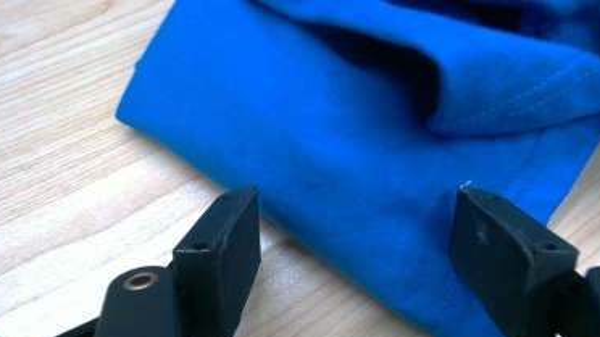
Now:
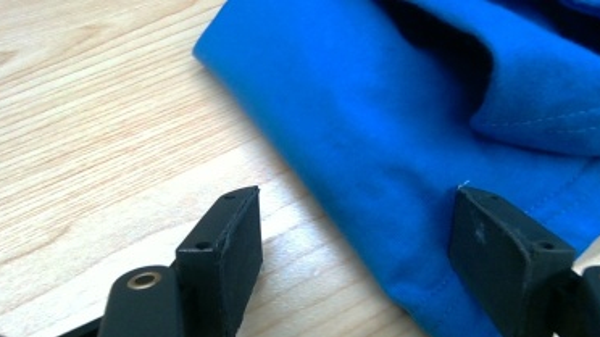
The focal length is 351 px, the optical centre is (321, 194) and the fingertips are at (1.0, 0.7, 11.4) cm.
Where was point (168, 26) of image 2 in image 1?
[76, 36]
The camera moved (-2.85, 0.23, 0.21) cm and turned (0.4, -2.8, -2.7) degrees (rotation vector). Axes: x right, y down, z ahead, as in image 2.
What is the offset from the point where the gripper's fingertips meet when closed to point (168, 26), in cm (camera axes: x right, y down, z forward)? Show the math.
In image 1: (76, 36)
Lens distortion: small
With the camera's turn undone = (76, 36) rotated by (-0.4, 2.8, 2.7) degrees = (109, 33)
Disparity in x = 109 - 168 = -59 px
Pixels from centre = 109 - 321 = -212 px
Depth = (focal length · move right - pixels from centre · move ahead) / disparity = (351 · (-2.85) - (-212) · 0.21) / (-59) = (-1000.35 - (-44.52)) / (-59) = -955.83 / (-59) = 16.2 cm
Right of the camera = (x - centre x) · depth / focal length = (168 - 321) · 16.2 / 351 = -7.1 cm
Down from the camera = (y - centre y) · depth / focal length = (26 - 194) · 16.2 / 351 = -7.8 cm
Offset = (right, down, depth) - fingertips = (-7.1, -7.8, 16.2) - (1.0, 0.7, 11.4) = (-8.1, -8.5, 4.8) cm
Between the fingers? no
